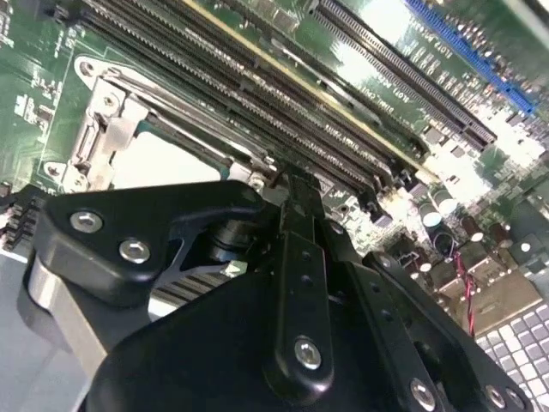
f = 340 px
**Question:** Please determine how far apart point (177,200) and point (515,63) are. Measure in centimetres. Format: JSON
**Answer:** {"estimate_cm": 9.5}

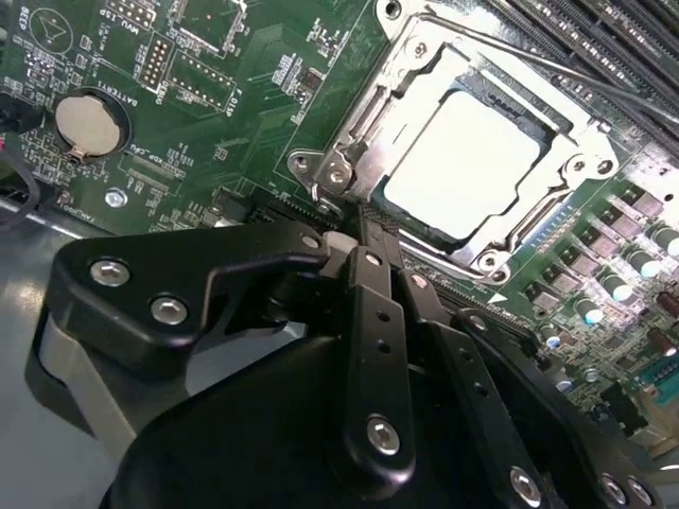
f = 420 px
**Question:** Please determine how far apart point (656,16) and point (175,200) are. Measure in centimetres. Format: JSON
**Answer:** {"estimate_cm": 16.9}

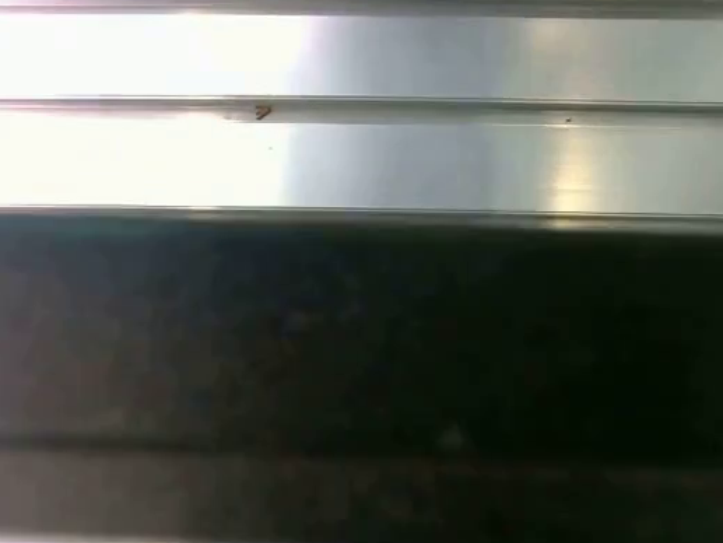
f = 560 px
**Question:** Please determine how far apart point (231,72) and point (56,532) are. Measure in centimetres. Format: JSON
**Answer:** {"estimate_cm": 17.0}

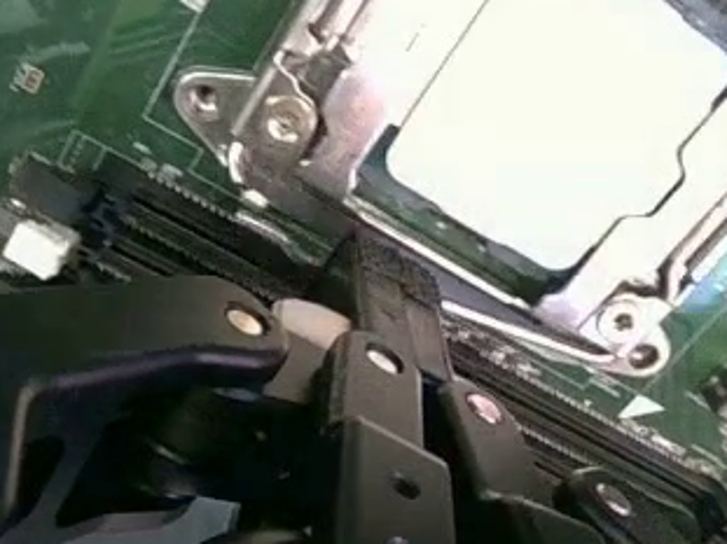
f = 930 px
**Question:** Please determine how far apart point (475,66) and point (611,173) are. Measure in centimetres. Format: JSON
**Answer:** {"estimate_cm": 3.0}

